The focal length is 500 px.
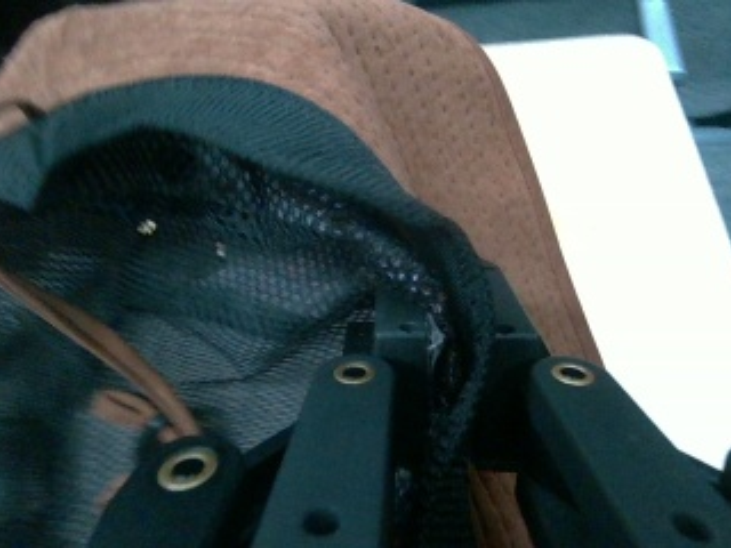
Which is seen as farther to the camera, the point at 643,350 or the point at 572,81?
the point at 572,81

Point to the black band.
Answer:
(460,297)

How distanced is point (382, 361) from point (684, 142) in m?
0.290

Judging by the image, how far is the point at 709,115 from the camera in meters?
1.061

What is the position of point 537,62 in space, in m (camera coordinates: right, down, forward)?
(0.125, -0.153, 0.353)

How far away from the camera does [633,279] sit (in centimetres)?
23.7

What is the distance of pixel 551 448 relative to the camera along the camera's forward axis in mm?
65

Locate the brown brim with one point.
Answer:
(451,103)

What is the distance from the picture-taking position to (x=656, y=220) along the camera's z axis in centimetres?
25.4

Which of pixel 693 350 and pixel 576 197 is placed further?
pixel 576 197

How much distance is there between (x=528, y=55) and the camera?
0.361 m

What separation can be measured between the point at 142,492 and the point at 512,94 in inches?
13.53

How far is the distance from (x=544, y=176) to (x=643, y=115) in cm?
8.0

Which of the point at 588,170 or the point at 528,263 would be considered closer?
the point at 528,263

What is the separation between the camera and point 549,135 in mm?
307

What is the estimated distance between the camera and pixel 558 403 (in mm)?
66

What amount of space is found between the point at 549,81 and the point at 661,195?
124mm

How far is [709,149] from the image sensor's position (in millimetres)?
1016

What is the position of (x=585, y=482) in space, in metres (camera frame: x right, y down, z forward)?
(0.025, 0.024, 0.055)
